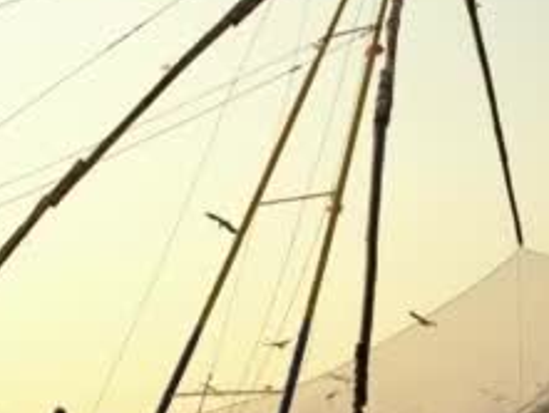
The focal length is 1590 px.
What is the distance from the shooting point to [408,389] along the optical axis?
17507 mm

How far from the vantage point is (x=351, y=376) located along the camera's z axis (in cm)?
1771

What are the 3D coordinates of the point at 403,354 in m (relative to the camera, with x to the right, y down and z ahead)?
(1.48, 1.69, 18.05)

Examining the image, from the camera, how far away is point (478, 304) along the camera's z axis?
1812 centimetres

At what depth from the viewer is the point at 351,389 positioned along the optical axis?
17.7 meters

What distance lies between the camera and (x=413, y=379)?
17598mm

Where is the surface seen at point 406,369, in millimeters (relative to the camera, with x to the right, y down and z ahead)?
(1486, 1837, 17823)

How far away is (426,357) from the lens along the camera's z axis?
1783 cm

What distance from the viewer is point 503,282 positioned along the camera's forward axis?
18246 millimetres

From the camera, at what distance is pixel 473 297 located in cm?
1825

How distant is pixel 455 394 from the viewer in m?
17.0

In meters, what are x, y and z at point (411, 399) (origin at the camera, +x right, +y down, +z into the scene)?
(1.50, 2.12, 17.36)
